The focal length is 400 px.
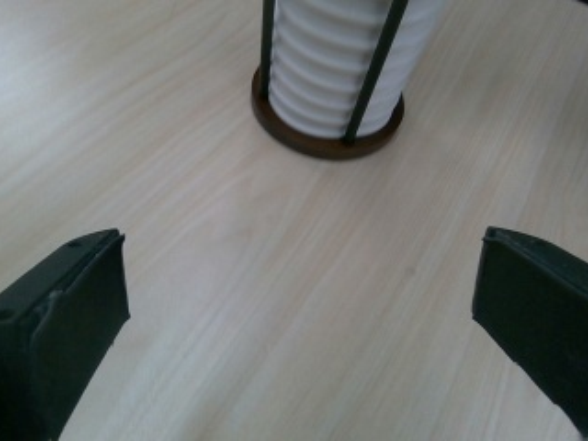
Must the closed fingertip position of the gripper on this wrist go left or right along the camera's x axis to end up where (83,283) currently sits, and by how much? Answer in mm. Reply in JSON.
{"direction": "left", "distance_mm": 40}

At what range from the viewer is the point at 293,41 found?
21.1 cm

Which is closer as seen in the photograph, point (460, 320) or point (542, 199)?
point (460, 320)

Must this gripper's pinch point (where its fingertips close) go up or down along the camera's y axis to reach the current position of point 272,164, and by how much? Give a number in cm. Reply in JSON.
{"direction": "up", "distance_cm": 4.3}

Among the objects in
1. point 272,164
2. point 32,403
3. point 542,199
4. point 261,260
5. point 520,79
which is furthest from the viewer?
point 520,79

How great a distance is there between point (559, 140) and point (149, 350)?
32.3 cm

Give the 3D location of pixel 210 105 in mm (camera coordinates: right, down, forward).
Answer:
(-58, -80, 272)

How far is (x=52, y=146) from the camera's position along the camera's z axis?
0.232 meters

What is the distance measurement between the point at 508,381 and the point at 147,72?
29.3 cm

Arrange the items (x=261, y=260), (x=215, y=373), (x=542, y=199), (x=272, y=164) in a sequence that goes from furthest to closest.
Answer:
(x=542, y=199) → (x=272, y=164) → (x=261, y=260) → (x=215, y=373)

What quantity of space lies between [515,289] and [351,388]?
13.7 centimetres

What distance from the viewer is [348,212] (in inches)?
9.77

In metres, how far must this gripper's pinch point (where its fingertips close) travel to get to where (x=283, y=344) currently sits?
0.103

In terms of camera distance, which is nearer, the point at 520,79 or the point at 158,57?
the point at 158,57

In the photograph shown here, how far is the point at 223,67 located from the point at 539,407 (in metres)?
0.285

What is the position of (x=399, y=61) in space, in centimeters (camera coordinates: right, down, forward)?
(5.6, -8.5, 21.7)

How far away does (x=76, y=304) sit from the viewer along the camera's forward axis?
2.73 inches

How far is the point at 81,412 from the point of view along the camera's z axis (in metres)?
0.168

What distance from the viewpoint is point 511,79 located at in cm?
34.6

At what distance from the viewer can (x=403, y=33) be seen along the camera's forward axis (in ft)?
0.650

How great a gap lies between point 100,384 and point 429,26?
237 mm

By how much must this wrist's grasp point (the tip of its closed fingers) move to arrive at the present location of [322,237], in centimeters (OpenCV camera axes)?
(1.6, 0.3, 12.1)

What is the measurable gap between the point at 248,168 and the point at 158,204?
0.199 feet

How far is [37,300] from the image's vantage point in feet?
0.203

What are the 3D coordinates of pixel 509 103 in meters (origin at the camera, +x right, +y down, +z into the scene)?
(0.170, -0.093, 0.329)

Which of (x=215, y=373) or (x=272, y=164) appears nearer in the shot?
(x=215, y=373)

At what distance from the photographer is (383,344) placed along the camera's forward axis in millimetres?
210
